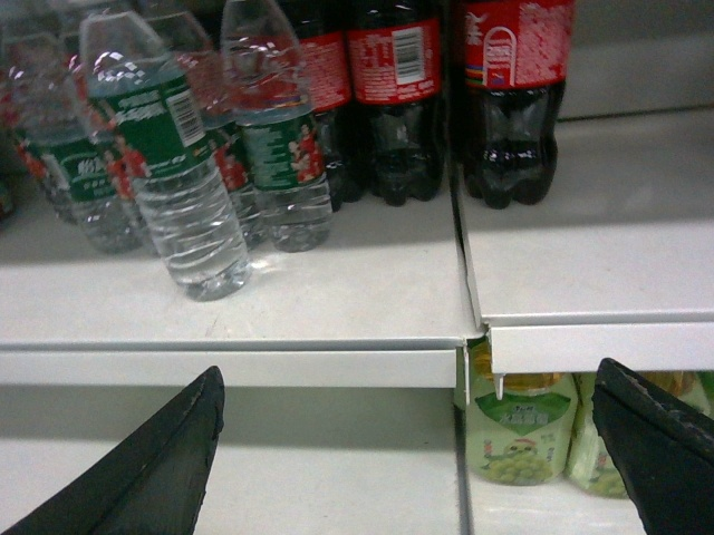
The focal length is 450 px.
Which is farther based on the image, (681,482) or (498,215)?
(498,215)

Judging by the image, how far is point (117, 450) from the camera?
0.07 meters

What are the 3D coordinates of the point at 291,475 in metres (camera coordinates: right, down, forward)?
(-0.083, 0.223, 0.502)

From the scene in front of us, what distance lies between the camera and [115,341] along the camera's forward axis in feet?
1.08

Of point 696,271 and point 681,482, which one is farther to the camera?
point 696,271

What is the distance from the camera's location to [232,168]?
14.30 inches

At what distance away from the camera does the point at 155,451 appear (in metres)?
0.07

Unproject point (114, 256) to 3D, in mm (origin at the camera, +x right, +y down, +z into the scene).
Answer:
(-247, -21, 435)

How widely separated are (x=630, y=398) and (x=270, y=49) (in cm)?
31.4

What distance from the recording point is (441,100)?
395 millimetres

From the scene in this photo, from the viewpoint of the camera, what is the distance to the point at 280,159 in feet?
1.13

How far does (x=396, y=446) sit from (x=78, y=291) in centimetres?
36.4

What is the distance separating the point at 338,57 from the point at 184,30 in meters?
0.12

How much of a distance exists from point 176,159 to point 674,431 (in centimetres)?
29.0

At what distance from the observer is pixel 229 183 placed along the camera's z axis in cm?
36.7

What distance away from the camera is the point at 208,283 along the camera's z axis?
1.131 ft

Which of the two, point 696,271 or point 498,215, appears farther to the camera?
point 498,215
